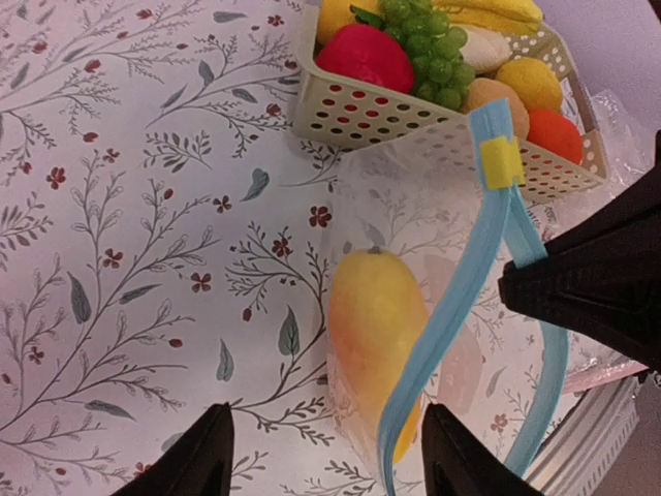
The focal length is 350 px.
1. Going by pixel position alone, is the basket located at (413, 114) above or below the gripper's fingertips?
Above
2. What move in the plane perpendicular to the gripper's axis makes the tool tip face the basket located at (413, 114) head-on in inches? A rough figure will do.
Right by 2 inches / up by 3 inches
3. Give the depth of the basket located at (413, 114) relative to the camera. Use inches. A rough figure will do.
~8 inches
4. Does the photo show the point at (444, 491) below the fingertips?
Yes
